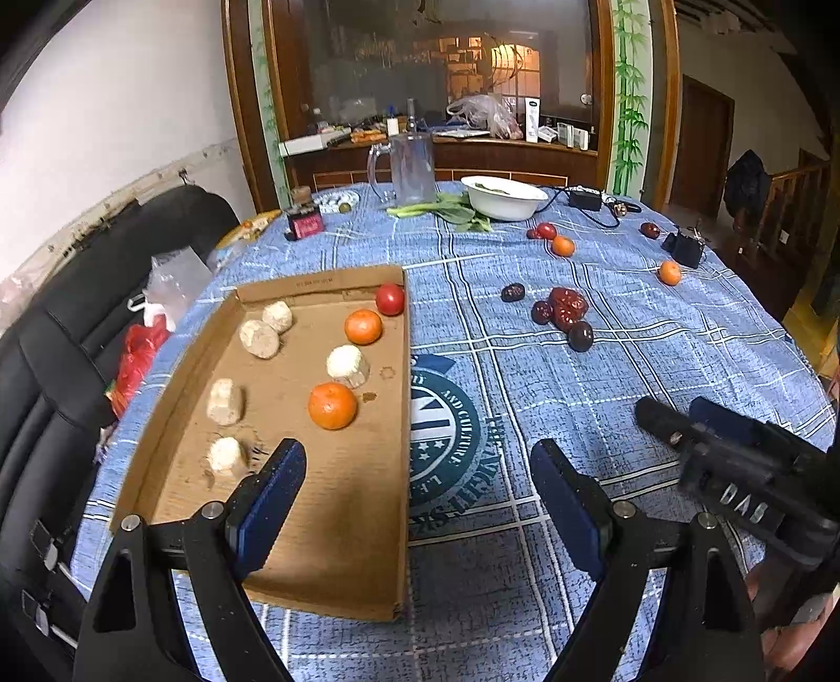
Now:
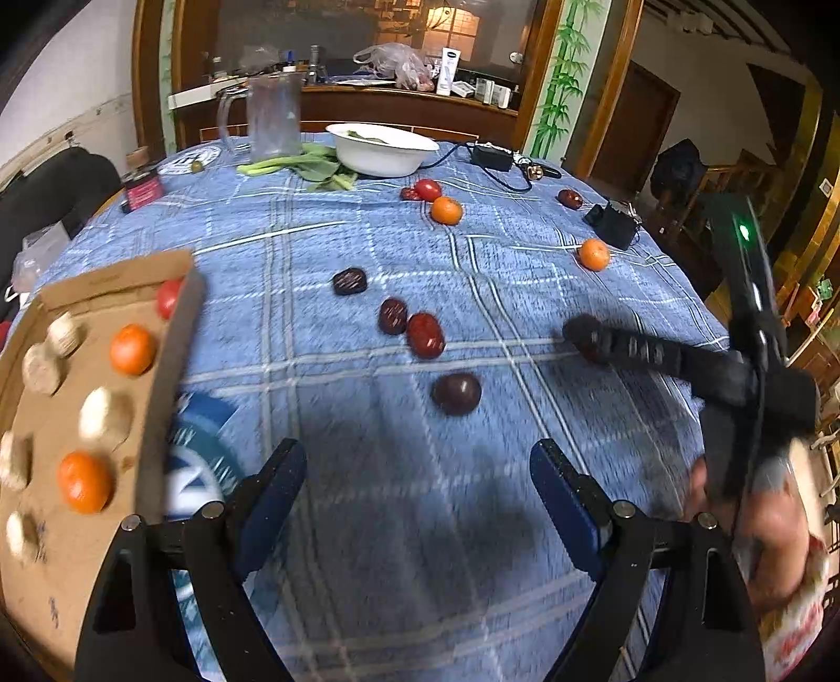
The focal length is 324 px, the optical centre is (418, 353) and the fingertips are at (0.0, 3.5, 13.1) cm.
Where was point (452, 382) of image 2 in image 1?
[586, 350]
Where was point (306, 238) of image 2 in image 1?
[473, 264]
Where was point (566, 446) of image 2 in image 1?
[658, 389]
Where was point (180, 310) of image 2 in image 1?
[406, 302]
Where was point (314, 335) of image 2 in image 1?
[498, 323]
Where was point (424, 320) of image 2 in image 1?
[563, 315]
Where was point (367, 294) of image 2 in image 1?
[524, 301]
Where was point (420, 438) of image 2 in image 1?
[572, 379]
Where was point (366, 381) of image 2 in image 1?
[536, 348]
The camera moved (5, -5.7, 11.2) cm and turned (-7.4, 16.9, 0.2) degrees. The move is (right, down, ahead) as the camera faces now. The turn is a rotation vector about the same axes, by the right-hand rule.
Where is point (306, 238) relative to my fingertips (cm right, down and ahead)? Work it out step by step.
In image 1: (473, 264)
Lens distortion: too large to triangulate
Depth by eye ≈ 25.6 cm
Right of the camera ≈ -9.7 cm
Down from the camera ≈ -9.9 cm
From the fingertips = (right, down, depth) - fingertips = (-9.7, -9.9, 25.6) - (0.0, 3.5, 13.1) = (-9.7, -13.4, 12.5) cm
Would the fingertips close on that exact spot? no
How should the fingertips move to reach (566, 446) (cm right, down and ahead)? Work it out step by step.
In image 1: (658, 389)
Lens distortion: noticeable, but triangulation still works here
With the camera's turn undone = (658, 389) rotated by (7.4, -16.9, -0.2) degrees = (533, 344)
Disparity in y = 344 - 446 = -102 px
Pixels from centre = 344 - 353 = -9 px
Depth = (focal length * move down - pixels from centre * move ahead) / disparity = (324 * (-5.7) - (-9) * 11.2) / (-102) = (-1846.8 - (-100.8)) / (-102) = -1746 / (-102) = 17.1 cm
Right of the camera ≈ 8.7 cm
Down from the camera ≈ 5.5 cm
From the fingertips = (right, down, depth) - fingertips = (8.7, 5.5, 17.1) - (0.0, 3.5, 13.1) = (8.7, 2.0, 4.0) cm
Would the fingertips close on that exact spot? no
